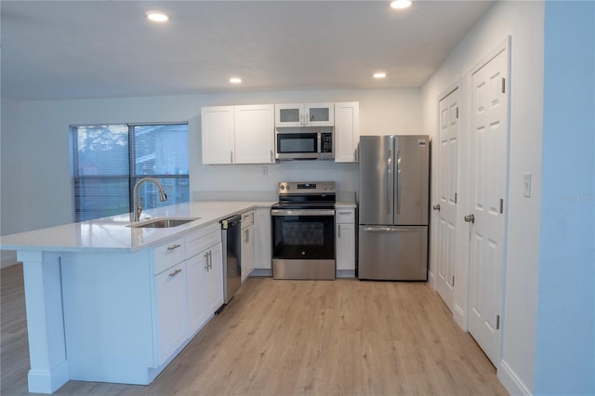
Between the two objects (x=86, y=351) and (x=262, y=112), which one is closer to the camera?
(x=86, y=351)

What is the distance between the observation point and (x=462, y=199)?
2.93 m

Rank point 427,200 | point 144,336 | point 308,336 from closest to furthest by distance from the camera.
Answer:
1. point 144,336
2. point 308,336
3. point 427,200

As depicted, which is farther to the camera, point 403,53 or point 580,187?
point 403,53

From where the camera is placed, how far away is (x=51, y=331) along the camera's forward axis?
2.16 meters

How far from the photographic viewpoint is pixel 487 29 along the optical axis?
8.04ft

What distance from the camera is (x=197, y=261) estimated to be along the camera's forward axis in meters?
2.76

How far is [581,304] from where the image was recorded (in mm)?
1745

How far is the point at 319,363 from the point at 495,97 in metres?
2.05

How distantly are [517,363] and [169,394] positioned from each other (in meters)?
1.93

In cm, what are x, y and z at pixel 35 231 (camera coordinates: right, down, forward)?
(-170, 22, 239)

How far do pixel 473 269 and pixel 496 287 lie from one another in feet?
1.42

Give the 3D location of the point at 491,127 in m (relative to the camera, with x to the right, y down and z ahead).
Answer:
(1.26, -0.46, 2.39)

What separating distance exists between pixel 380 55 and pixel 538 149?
1940 millimetres

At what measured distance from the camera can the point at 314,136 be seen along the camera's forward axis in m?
4.45

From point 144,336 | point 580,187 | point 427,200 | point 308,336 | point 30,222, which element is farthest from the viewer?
point 30,222

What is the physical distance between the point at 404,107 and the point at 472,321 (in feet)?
9.39

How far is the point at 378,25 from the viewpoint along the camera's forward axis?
2.65 m

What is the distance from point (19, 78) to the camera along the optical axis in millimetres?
4031

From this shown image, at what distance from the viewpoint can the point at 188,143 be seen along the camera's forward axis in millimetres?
5109

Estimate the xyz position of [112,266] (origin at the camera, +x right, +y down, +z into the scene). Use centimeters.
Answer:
(-109, 40, 217)

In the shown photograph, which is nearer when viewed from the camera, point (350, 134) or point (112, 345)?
point (112, 345)

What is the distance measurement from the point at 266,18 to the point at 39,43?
1.91 metres
